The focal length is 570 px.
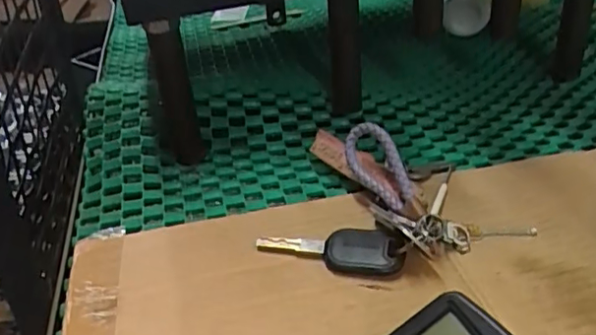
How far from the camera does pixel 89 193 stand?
1.236 ft

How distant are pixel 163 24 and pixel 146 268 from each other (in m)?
0.151

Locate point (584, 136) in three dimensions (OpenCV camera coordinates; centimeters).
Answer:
(20.9, -2.3, 41.6)

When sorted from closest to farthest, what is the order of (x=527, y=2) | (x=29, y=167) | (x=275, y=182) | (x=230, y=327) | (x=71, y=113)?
(x=230, y=327) < (x=275, y=182) < (x=527, y=2) < (x=29, y=167) < (x=71, y=113)

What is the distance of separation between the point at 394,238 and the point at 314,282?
47 millimetres

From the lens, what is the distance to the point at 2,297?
2.843 ft

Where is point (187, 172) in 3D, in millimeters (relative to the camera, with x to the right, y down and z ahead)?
(-77, 4, 397)

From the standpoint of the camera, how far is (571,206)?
0.333 m

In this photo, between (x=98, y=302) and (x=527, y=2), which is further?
(x=527, y=2)

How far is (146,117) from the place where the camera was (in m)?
0.420

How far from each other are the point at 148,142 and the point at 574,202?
284 mm

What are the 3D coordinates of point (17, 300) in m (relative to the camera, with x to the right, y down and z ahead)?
(-0.419, 0.198, 0.851)

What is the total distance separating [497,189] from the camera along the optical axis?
1.156 ft

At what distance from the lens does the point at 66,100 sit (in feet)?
4.124

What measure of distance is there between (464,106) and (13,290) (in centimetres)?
71.5

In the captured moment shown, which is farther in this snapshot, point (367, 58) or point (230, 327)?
point (367, 58)

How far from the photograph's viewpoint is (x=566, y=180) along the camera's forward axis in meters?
0.358

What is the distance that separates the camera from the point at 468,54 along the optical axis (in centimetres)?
54.9

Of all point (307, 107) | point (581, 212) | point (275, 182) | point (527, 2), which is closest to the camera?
point (581, 212)

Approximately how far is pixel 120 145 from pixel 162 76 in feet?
0.188

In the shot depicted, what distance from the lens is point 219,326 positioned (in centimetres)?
27.1

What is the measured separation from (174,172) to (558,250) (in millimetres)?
246
